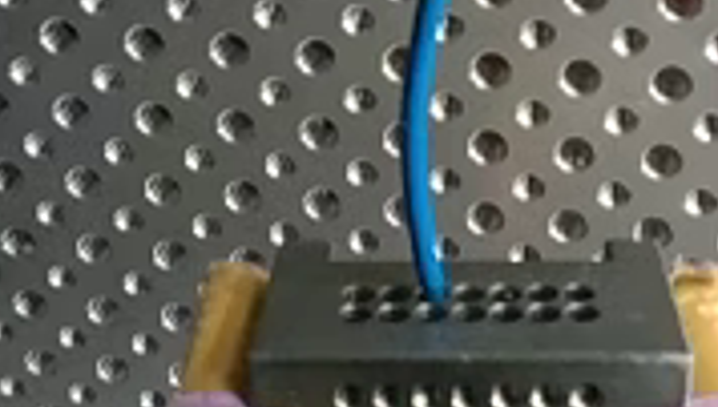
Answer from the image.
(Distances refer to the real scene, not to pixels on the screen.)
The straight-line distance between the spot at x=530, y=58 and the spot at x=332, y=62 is 4.5cm.
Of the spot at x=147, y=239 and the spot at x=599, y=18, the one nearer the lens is the spot at x=599, y=18.
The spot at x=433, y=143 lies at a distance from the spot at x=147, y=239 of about 8.1cm.
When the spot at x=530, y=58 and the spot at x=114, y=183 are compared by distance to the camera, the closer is the spot at x=530, y=58.
